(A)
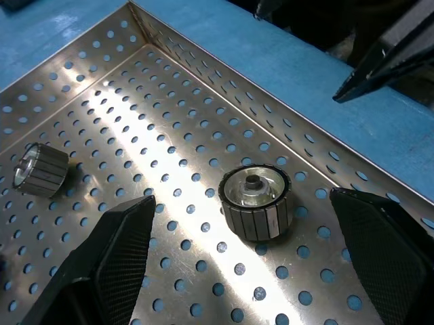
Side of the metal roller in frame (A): left.
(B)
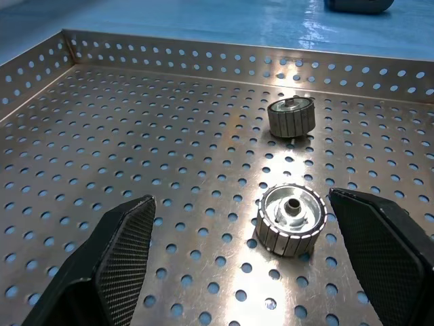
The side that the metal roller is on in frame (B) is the right.
